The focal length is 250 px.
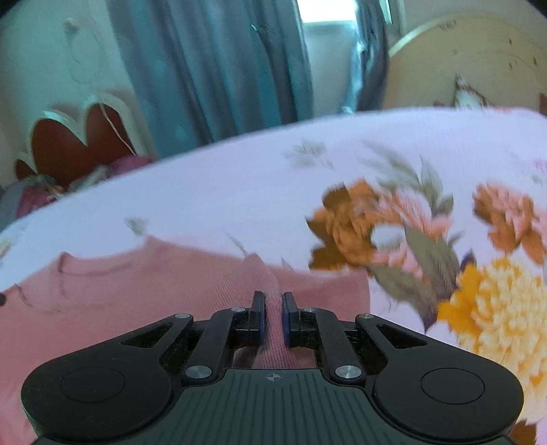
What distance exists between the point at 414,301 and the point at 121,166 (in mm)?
1463

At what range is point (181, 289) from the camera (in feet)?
0.555

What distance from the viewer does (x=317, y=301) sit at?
5.48 inches

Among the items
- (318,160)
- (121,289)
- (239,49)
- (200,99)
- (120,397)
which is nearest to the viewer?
(120,397)

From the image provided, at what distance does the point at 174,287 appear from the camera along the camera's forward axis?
0.181 m

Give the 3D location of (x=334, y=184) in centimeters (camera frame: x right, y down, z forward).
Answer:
(6.1, -5.3, 24.3)

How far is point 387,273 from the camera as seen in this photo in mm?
165

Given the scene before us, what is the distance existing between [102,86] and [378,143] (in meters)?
1.443

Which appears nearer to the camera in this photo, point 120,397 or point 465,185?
point 120,397

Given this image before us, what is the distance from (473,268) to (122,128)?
150.1 cm

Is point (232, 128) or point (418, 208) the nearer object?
point (418, 208)

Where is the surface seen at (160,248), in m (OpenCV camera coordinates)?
(-0.107, 0.009, 0.225)

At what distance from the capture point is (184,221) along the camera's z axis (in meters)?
0.253

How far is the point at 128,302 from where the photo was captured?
0.181 m

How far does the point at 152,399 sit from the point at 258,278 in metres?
0.113

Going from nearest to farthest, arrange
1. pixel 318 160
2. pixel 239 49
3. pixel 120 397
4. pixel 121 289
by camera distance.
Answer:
pixel 120 397 → pixel 121 289 → pixel 318 160 → pixel 239 49

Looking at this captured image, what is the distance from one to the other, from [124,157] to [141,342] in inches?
58.70

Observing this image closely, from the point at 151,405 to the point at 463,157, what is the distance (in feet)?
1.149

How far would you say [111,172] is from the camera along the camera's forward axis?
116.7 centimetres

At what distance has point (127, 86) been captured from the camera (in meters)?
0.995

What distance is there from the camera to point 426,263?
16.1cm

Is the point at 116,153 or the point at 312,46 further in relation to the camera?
the point at 116,153

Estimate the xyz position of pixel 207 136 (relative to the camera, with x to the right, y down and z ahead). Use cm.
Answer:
(-32.0, -49.9, 115.5)
